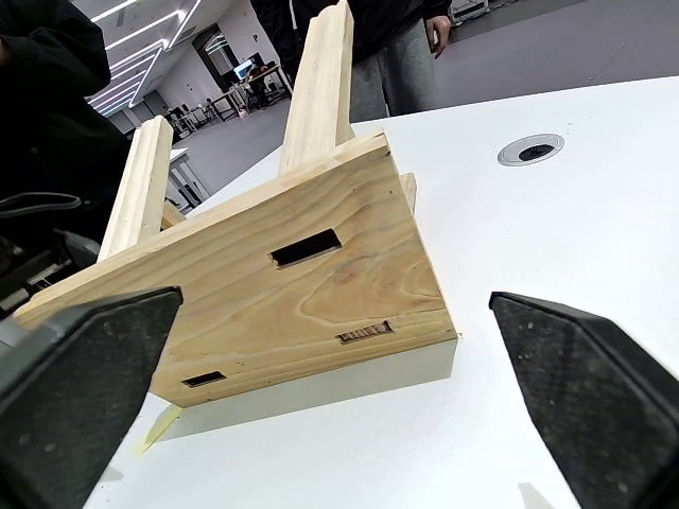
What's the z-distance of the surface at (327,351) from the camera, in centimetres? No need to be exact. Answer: 22 cm
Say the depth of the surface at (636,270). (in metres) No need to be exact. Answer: 0.19 m
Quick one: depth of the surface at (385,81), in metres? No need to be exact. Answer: 0.97 m
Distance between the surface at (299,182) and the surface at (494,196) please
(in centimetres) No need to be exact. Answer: 22 cm
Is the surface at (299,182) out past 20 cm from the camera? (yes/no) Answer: no
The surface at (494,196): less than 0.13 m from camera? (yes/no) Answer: no
